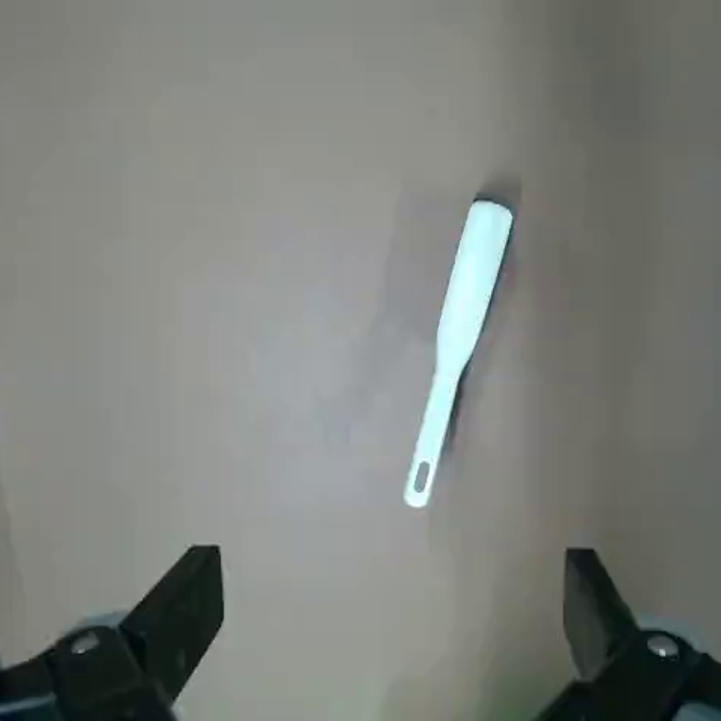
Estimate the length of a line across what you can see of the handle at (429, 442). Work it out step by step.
Physical span: about 12.2 cm
Endpoints: (413, 507), (447, 374)
Apparent span = sqrt((447 - 413)^2 + (507 - 374)^2) = 137 px
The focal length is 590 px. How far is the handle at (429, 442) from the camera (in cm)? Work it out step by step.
Depth = focal length * physical span / apparent span = 590 * 12.2 / 137 = 52.5 cm
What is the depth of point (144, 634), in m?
0.108
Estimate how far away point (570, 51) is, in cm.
51.6
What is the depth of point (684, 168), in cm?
53.4
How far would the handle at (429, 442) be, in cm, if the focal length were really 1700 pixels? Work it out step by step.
Depth = focal length * physical span / apparent span = 1700 * 12.2 / 137 = 151.4 cm
